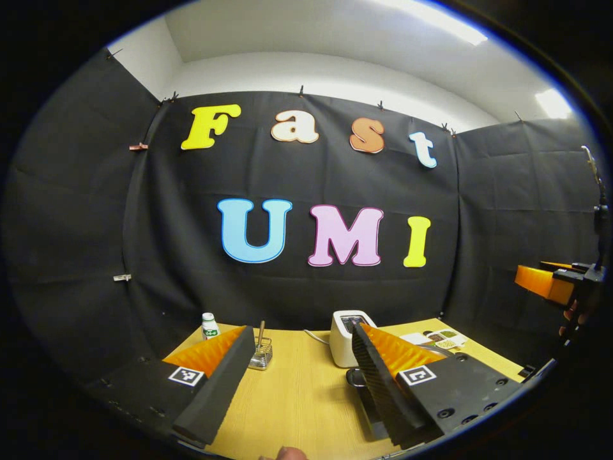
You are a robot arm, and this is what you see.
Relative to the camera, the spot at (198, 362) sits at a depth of 78 millimeters.
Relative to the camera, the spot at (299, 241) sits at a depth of 926 millimeters.
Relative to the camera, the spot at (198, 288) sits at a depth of 832 millimeters.
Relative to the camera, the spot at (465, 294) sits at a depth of 913 millimeters.
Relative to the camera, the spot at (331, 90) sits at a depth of 948 millimeters.
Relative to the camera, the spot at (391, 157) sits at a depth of 985 millimeters.
